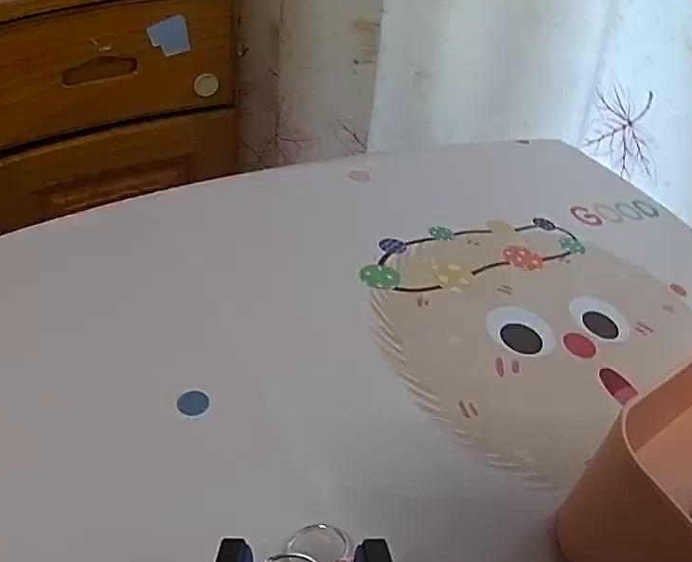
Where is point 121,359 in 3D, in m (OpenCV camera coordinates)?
(-0.080, 0.026, 0.195)

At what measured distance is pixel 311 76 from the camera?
0.58m

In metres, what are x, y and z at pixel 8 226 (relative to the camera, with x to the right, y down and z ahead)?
(-0.420, -0.088, 0.652)

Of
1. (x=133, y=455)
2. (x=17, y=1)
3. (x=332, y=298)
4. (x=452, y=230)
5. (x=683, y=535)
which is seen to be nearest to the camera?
(x=683, y=535)

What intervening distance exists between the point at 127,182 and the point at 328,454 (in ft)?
2.08

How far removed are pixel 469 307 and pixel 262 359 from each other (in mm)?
90

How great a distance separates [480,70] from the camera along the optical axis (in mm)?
440

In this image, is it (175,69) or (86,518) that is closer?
(86,518)

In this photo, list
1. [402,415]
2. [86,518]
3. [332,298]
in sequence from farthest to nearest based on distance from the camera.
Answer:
[332,298], [402,415], [86,518]

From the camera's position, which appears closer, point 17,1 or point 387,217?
point 387,217

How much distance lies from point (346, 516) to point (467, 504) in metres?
0.04

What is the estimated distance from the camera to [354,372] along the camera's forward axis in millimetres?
202

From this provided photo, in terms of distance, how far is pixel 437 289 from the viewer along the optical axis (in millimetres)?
247

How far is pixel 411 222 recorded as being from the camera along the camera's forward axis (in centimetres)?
29.0

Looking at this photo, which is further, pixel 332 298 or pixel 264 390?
pixel 332 298

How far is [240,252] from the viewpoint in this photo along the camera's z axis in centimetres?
25.4

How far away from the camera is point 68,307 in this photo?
0.705 ft

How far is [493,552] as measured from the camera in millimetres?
149

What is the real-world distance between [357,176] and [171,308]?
14.7 cm

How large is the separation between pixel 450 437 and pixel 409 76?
1.094 ft

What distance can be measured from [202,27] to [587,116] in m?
0.46

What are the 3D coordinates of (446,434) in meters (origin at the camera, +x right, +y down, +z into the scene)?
(0.033, 0.049, 0.183)

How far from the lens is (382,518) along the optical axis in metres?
0.15
